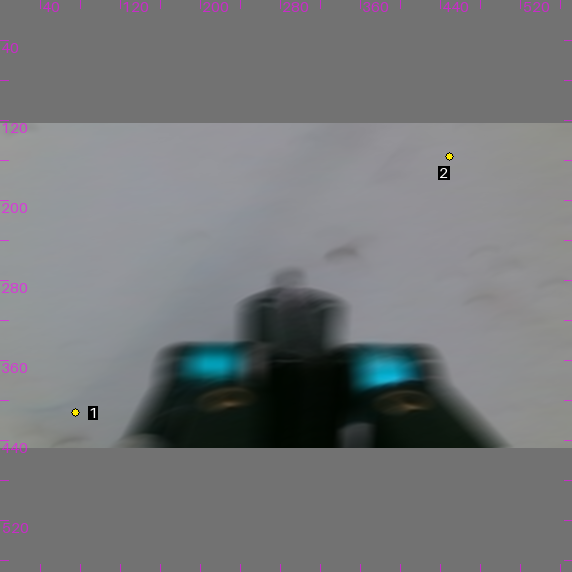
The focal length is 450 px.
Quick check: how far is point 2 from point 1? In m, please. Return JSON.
{"value_m": 0.173}

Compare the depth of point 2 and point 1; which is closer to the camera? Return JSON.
{"value": "point 1"}

